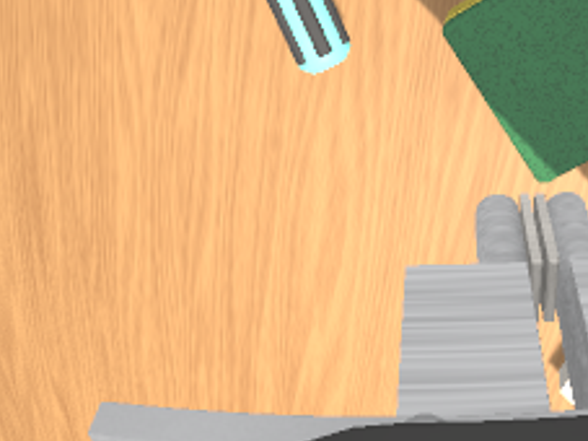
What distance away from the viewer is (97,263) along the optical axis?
0.319 meters

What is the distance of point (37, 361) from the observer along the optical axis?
37.1 centimetres

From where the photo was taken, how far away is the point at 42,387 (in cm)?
38.2

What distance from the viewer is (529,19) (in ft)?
0.620

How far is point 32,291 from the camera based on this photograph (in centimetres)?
34.4

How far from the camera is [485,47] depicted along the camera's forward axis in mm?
197

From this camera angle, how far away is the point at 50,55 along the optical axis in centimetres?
27.3

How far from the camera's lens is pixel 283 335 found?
30.8cm
